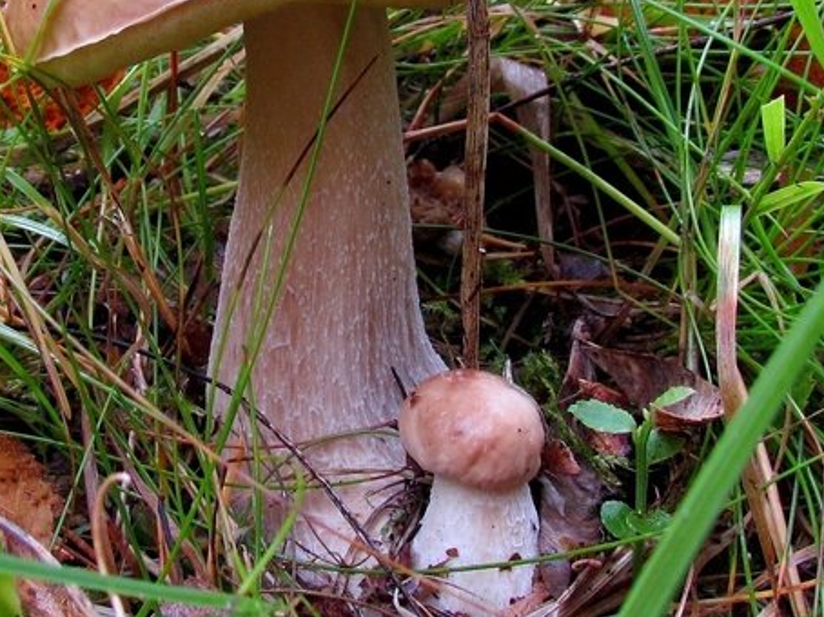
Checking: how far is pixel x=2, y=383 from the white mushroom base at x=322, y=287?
approx. 2.7 inches
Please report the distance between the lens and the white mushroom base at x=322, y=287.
approx. 10.8 inches
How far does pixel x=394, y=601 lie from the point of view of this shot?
approx. 9.6 inches
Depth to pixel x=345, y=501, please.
approx. 10.4 inches
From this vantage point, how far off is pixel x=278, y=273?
approx. 10.7 inches
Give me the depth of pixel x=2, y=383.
approx. 10.7 inches
